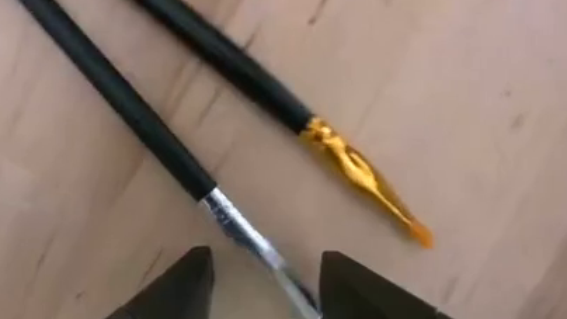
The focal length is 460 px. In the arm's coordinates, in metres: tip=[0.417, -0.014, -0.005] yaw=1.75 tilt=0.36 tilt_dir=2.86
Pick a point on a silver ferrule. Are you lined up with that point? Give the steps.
Silver ferrule: pixel (247, 235)
Where the gripper would land: (270, 297)
Gap right in the picture ≈ -0.006 m
Gap up in the picture ≈ 0.015 m
Picture right, in the arm's axes = (cos(yaw), sin(yaw)) = (cos(1.75), sin(1.75)) = (-0.178, 0.984)
Picture up, in the arm's axes = (-sin(yaw), cos(yaw)) = (-0.984, -0.178)
Move = gap right × picture right + gap up × picture up = -0.006 × (-0.178, 0.984) + 0.015 × (-0.984, -0.178) = (-0.014, -0.009) m
Target = tip + move = (0.417, -0.014) + (-0.014, -0.009) = (0.403, -0.023) m
Length of the move = √((-0.014)² + (-0.009)²) = 0.017 m
Lined up (within 0.02 m)? 0.017 < 0.02, so yes
